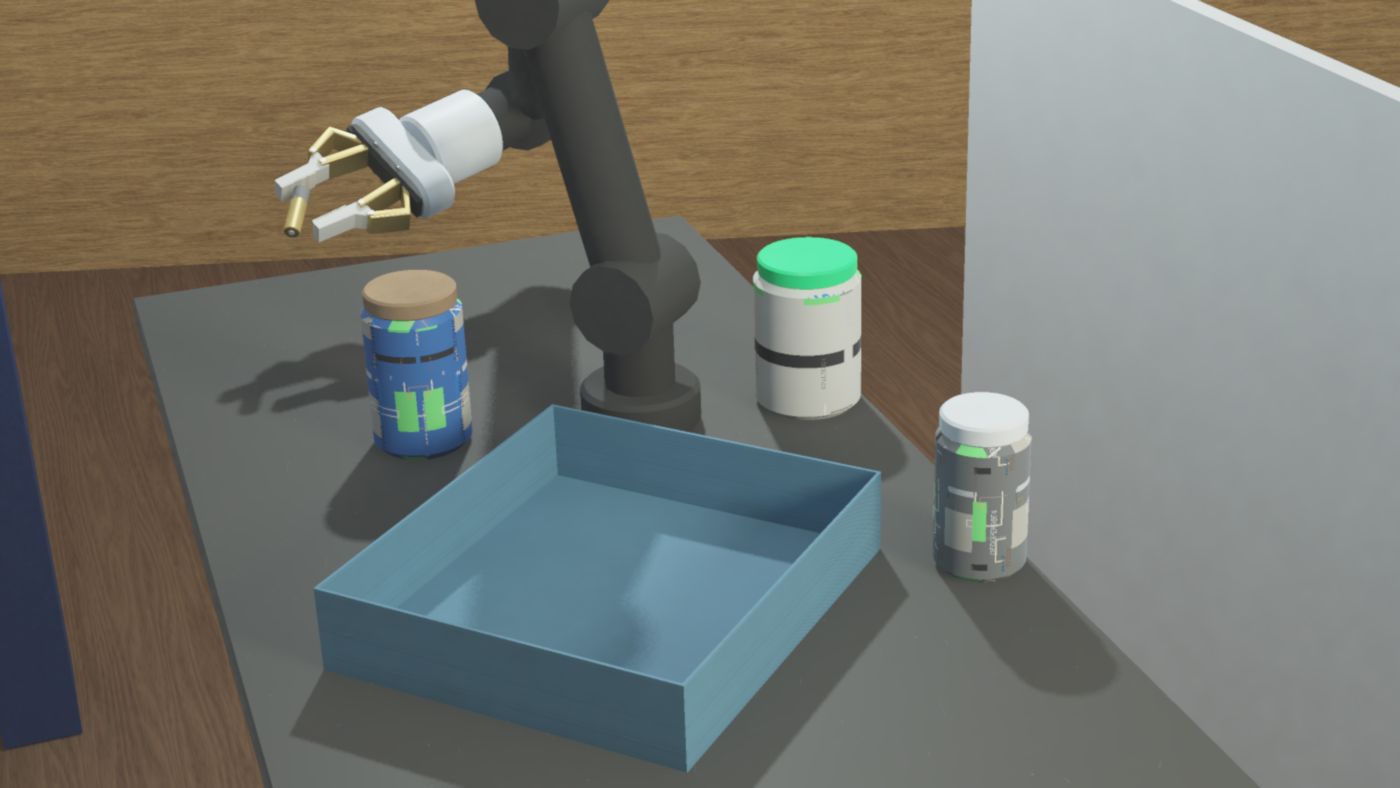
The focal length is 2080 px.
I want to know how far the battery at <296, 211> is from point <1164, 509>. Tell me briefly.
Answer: The estimated distance from point <1164, 509> to the battery at <296, 211> is 0.85 m.
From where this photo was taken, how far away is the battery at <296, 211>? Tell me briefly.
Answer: From the lens, the battery at <296, 211> is about 1.79 m away.
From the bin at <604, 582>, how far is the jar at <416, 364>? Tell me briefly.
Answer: Going straight from the bin at <604, 582> to the jar at <416, 364> covers 0.26 m.
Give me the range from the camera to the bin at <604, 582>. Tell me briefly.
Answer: The z-distance from the camera to the bin at <604, 582> is 1.47 m.
